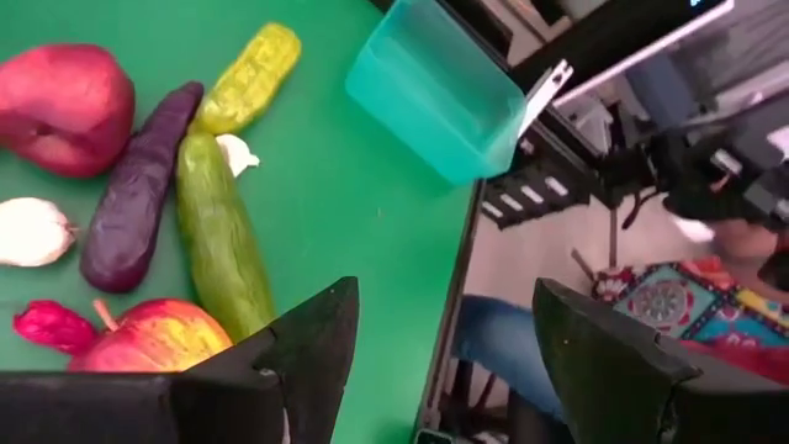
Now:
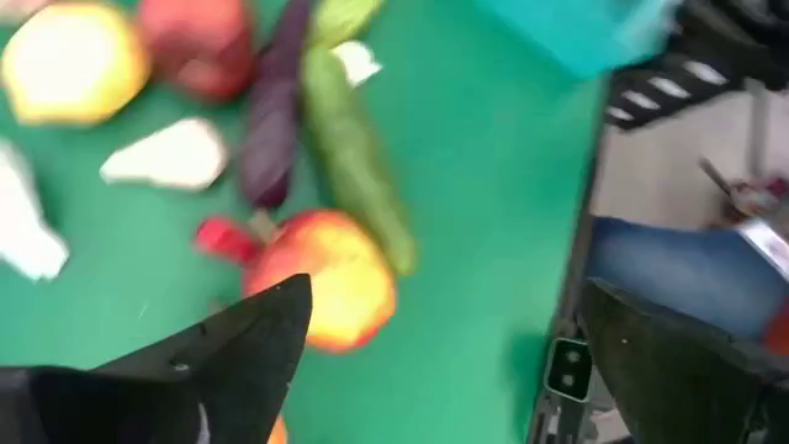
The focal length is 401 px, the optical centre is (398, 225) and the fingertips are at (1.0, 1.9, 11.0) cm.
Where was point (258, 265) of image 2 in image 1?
[85, 360]
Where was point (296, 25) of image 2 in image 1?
[182, 110]
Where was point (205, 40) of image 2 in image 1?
[70, 117]
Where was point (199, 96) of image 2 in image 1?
[51, 172]
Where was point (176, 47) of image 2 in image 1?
[34, 119]
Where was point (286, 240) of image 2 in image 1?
[127, 331]
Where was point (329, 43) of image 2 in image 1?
[214, 132]
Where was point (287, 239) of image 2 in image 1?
[128, 331]
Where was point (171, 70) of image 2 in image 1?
[24, 143]
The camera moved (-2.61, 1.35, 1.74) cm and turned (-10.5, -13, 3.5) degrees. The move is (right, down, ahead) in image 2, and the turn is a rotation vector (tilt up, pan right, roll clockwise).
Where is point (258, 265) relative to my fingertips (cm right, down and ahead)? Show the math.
Match in image 1: (85, 360)
Lens distortion: small, but the point shifts too little to triangulate reliably
Estimated depth: about 22.1 cm
Right of the camera = (x - centre x) * depth / focal length = (258 - 398) * 22.1 / 401 = -7.7 cm
Down from the camera = (y - centre y) * depth / focal length = (265 - 225) * 22.1 / 401 = 2.2 cm
Offset = (right, down, depth) - fingertips = (-7.7, 2.2, 22.1) - (1.0, 1.9, 11.0) = (-8.7, 0.3, 11.1) cm
If I closed now, would that point be between the fingertips? no
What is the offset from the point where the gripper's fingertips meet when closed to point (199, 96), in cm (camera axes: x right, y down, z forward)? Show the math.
Match in image 1: (51, 172)
Lens distortion: small
With the camera's turn undone = (51, 172) rotated by (10.5, 13, -3.5) degrees = (174, 125)
Shift in y = 125 - 96 = 29 px
Pixels from centre = 125 - 225 = -100 px
Depth = (focal length * move down - pixels from centre * move ahead) / shift = (401 * 1.35 - (-100) * 1.74) / 29 = (541.35 - (-174)) / 29 = 715.35 / 29 = 24.7 cm
Right of the camera: about -12.4 cm
Down from the camera: about -8.0 cm
Offset = (right, down, depth) - fingertips = (-12.4, -8.0, 24.7) - (1.0, 1.9, 11.0) = (-13.4, -9.9, 13.7) cm
If I closed now, would that point be between the fingertips? no
